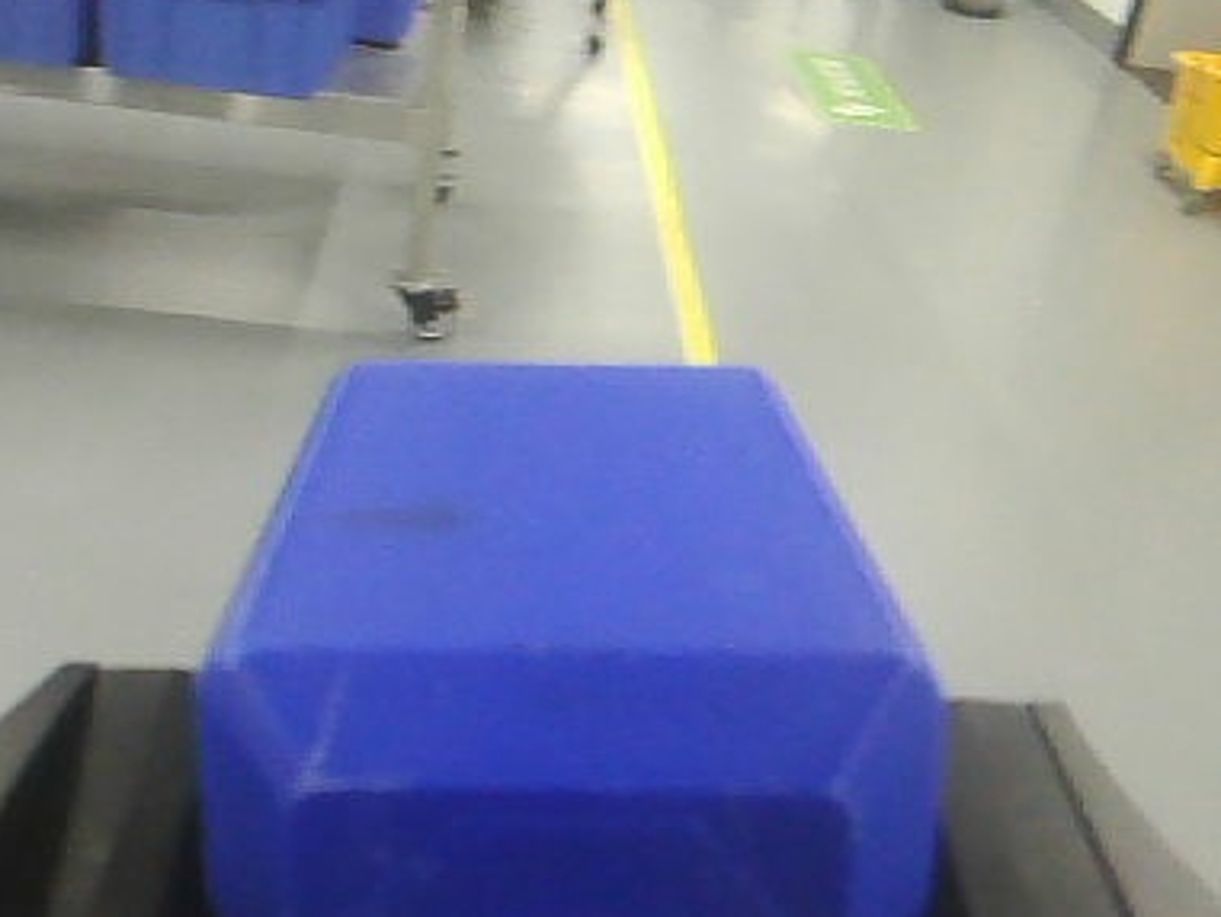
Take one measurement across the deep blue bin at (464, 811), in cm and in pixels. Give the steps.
Physical span ≈ 4.3 cm
Edges: (206, 811), (934, 811)
Apparent span = 934 − 206 = 728 px
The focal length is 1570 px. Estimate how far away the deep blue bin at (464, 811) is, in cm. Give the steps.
Depth = focal length × physical span / apparent span = 1570 × 4.3 / 728 = 9.3 cm
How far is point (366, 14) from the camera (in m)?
2.617
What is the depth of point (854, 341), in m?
2.789
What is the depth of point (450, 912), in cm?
8.6
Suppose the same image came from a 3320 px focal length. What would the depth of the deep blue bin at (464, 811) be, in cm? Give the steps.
Depth = focal length × physical span / apparent span = 3320 × 4.3 / 728 = 19.6 cm
